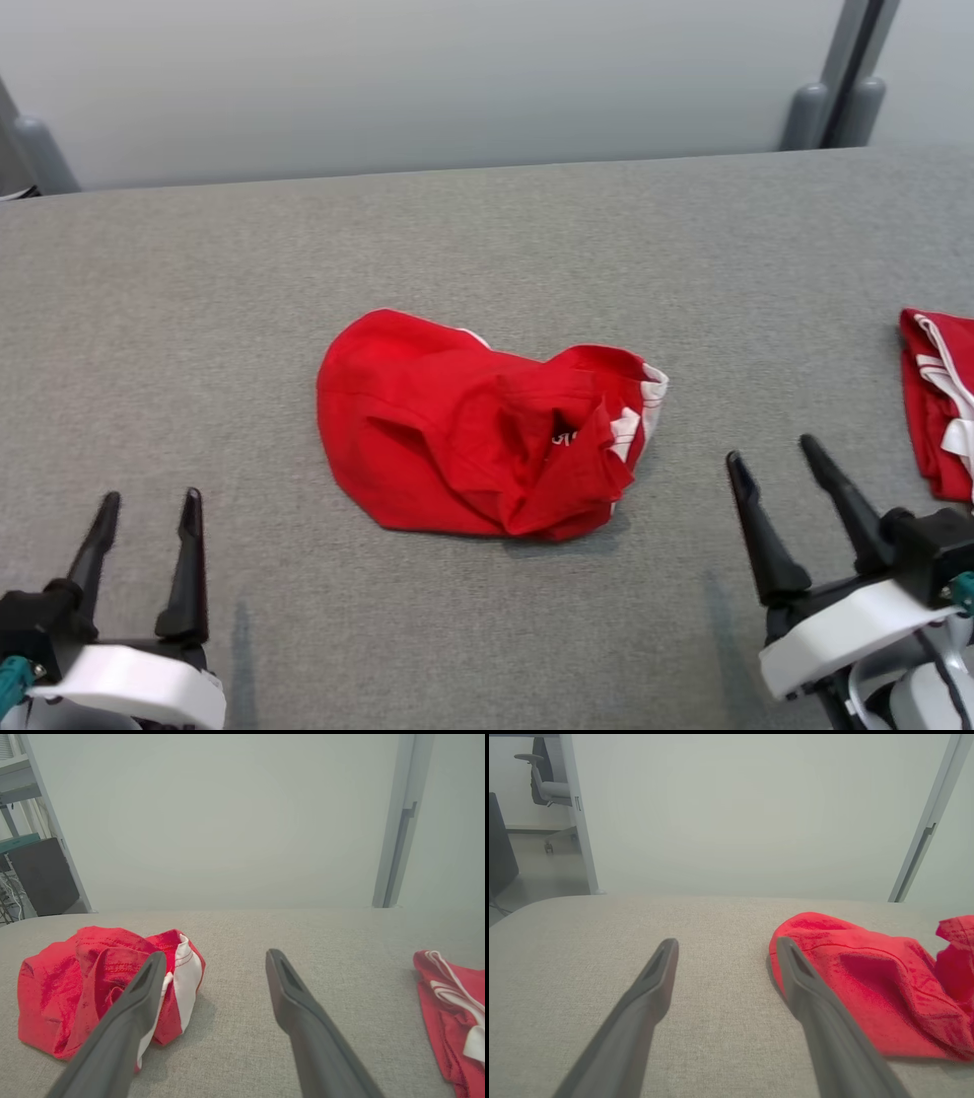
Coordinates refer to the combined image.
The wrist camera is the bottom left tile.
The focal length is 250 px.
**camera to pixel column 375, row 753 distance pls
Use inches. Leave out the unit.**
24.0

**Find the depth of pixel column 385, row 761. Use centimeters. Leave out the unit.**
61.4

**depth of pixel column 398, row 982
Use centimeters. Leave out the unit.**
27.4

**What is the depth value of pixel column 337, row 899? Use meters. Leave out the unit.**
0.761

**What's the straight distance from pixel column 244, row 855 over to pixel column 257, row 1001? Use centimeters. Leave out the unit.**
55.1

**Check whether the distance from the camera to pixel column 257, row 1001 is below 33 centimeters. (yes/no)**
yes

